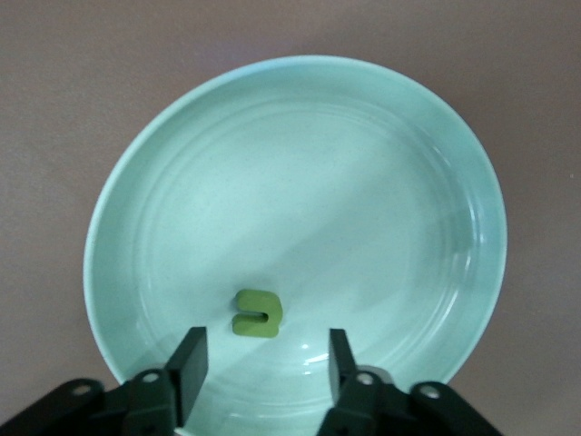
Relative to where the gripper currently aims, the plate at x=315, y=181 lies 0.02 metres to the right and 0.08 metres up.
